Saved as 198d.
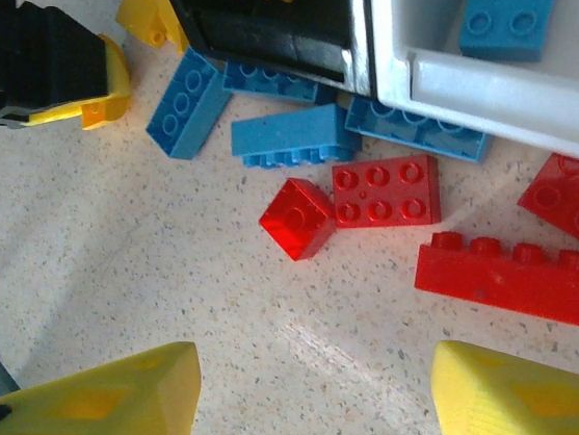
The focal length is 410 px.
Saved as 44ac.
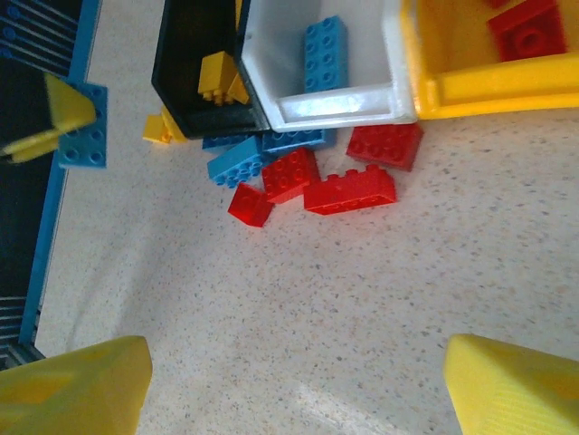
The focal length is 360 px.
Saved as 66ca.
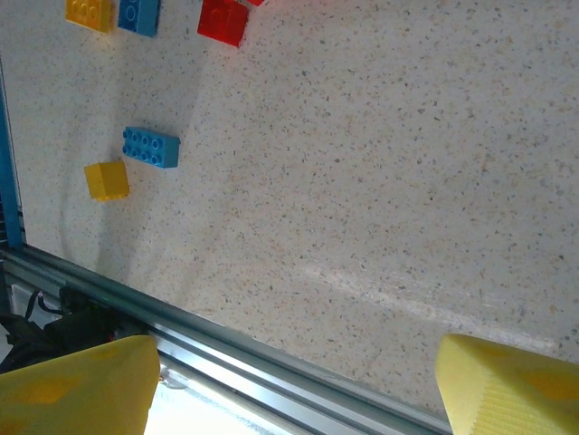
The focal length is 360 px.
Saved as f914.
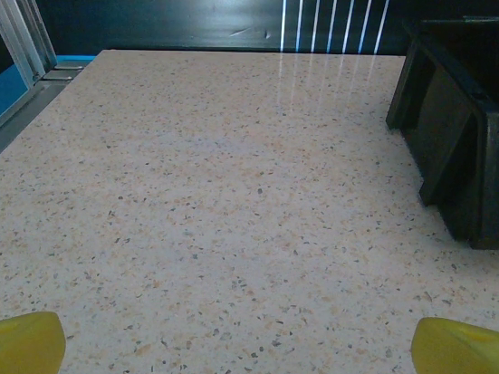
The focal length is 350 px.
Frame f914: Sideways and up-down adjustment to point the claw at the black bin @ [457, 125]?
Move the gripper 0.122 metres right and 0.025 metres up.
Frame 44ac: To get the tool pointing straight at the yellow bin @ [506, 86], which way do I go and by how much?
Approximately 0.120 metres right and 0.053 metres up.
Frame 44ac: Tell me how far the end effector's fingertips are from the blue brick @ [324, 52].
0.266 metres away.
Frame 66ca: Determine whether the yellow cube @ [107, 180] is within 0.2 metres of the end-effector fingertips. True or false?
False
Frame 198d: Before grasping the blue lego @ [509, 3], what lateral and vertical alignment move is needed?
0.077 metres right and 0.075 metres up should do it.
